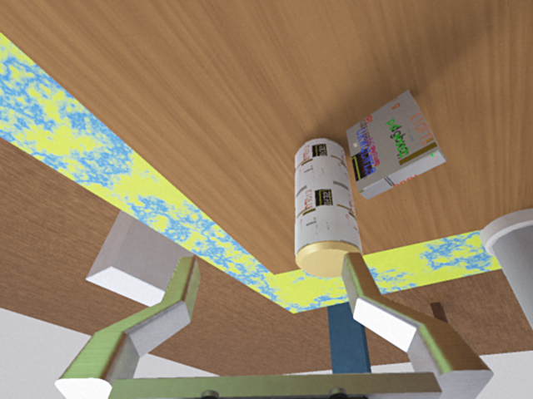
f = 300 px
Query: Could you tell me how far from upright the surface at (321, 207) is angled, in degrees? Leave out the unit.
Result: 0
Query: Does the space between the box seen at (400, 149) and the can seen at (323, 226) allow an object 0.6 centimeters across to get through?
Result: yes
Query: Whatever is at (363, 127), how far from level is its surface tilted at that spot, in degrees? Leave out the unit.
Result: 90
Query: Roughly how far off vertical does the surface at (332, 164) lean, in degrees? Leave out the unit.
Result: 0
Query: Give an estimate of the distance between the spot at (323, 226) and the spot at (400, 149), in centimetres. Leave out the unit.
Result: 8.6
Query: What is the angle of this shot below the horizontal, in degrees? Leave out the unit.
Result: 42
